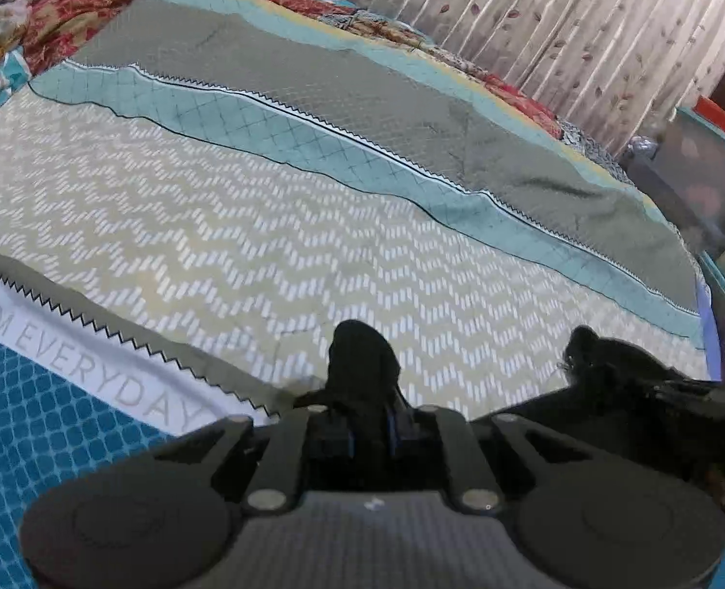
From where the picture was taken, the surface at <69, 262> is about 19.7 cm away.
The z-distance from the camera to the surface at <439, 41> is 96.8 cm.
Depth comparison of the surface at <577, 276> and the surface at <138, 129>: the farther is the surface at <577, 276>.
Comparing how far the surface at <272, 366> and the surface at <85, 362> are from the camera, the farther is the surface at <272, 366>.
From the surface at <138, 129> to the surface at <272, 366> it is 35.5 cm.
